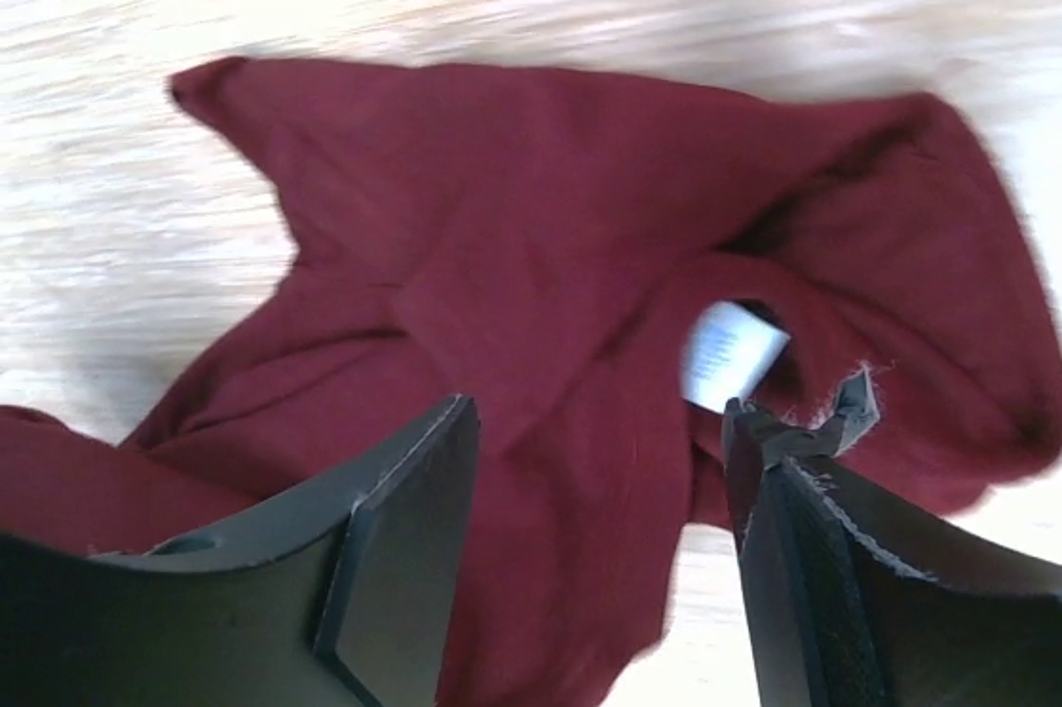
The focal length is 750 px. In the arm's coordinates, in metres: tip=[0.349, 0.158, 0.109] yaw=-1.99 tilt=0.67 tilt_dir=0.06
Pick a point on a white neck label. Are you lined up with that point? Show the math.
White neck label: at (730, 352)
Going straight down, the gripper lands at: (677, 335)
Error right in the picture ≈ 0.015 m
Error up in the picture ≈ -0.003 m
Picture right, in the arm's axes = (cos(yaw), sin(yaw)) = (cos(-1.99), sin(-1.99)) = (-0.407, -0.913)
Picture up, in the arm's axes = (-sin(yaw), cos(yaw)) = (0.913, -0.407)
Move = error right · picture right + error up · picture up = 0.015 · (-0.407, -0.913) + (-0.003) · (0.913, -0.407) = (-0.009, -0.012) m
New position = tip + move = (0.349, 0.158) + (-0.009, -0.012) = (0.340, 0.146) m
Distance to move = √((-0.009)² + (-0.012)²) = 0.015 m
Lined up (within 0.02 m)? 0.015 < 0.02, so yes
